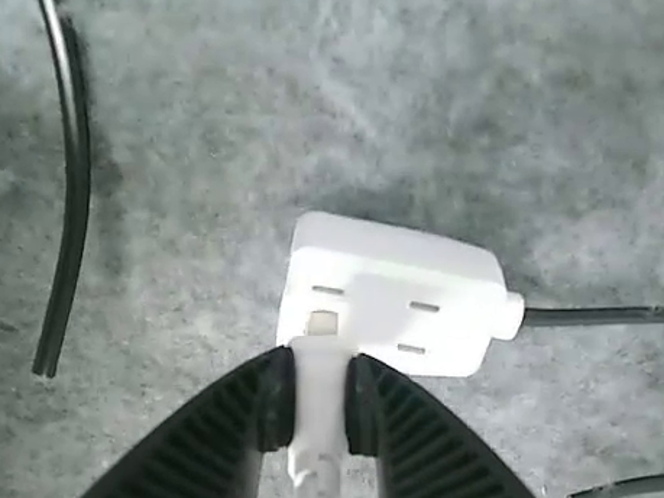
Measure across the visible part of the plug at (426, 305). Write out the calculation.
Physical size ≈ 5.5 cm
Opposite edges: (287, 274), (519, 326)
Apparent size = √((519 − 287)² + (326 − 274)²) = 238 px
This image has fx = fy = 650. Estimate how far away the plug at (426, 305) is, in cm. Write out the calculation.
Depth = focal length × physical size / apparent size = 650 × 5.5 / 238 = 15.0 cm
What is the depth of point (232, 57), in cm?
13.4
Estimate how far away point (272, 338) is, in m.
0.171
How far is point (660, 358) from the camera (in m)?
0.176
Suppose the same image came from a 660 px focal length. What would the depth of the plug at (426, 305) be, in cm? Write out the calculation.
Depth = focal length × physical size / apparent size = 660 × 5.5 / 238 = 15.3 cm
